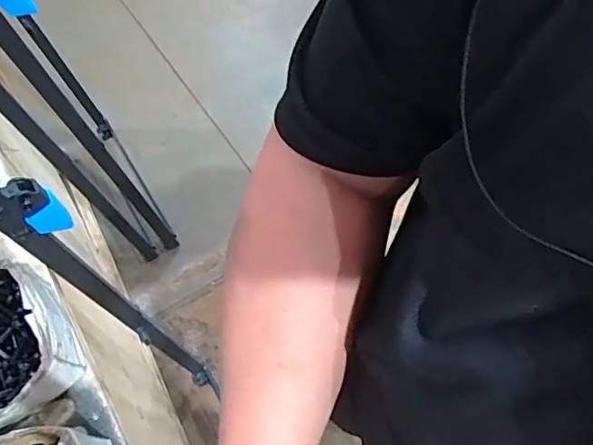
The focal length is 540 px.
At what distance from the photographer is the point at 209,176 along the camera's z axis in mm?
1814

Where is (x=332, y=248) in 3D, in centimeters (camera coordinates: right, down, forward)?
(2.1, 1.6, 32.8)

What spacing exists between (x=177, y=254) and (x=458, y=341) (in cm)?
139.8

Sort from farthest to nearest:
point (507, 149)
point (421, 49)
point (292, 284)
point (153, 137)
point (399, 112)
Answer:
point (153, 137) > point (292, 284) > point (399, 112) > point (421, 49) > point (507, 149)

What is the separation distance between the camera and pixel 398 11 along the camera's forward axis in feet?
0.719

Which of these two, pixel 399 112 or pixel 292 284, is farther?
pixel 292 284

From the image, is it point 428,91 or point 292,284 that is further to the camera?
point 292,284

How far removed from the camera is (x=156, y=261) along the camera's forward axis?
155.7 cm

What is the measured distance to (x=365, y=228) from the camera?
337 millimetres

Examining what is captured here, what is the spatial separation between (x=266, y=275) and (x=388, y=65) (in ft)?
0.472

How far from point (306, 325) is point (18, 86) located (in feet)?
4.720

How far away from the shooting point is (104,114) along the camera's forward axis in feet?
6.092

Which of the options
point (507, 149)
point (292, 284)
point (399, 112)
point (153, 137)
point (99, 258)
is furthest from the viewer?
point (153, 137)

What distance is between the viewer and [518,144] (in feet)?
0.592

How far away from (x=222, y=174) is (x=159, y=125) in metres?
0.293

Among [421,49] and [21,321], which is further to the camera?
[21,321]

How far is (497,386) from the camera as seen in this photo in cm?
23.6

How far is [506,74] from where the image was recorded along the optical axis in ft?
0.589

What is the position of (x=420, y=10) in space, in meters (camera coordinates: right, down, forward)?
(0.048, -0.083, 0.213)

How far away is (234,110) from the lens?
2027mm

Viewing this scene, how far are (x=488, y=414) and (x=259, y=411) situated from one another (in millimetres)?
146

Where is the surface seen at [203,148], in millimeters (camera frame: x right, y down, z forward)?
(-317, -253, 1853)

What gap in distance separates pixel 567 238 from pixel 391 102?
10.2 centimetres
